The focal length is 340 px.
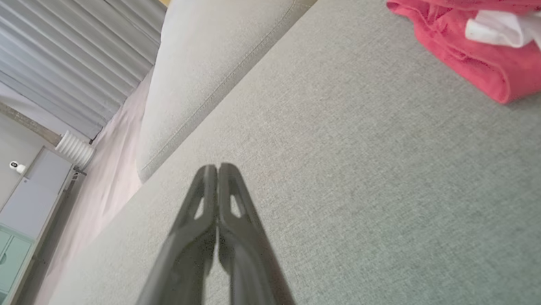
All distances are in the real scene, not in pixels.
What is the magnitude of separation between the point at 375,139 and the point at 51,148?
3505mm

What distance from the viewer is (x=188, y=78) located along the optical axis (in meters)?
0.746

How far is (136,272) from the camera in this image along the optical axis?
36.4 centimetres

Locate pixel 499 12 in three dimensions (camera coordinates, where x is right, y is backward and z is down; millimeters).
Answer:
(116, -188, -71)

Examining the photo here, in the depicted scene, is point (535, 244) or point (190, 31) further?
point (190, 31)

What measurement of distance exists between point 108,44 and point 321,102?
3920 millimetres

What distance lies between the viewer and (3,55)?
3.328 m

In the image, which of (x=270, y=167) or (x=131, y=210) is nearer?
(x=270, y=167)

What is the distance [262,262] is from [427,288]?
0.441ft

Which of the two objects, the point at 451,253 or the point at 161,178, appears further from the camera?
the point at 161,178

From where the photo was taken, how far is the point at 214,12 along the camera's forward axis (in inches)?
36.01

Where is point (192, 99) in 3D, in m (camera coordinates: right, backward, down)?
(-0.165, -0.699, -0.113)

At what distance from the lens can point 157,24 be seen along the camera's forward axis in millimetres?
3553

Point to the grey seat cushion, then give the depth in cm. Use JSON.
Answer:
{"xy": [392, 203], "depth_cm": 20.4}

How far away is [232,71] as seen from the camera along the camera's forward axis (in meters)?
0.658

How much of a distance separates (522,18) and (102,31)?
13.190 ft

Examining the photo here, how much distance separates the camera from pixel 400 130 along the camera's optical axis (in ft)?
0.736

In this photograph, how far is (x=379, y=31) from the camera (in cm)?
29.2
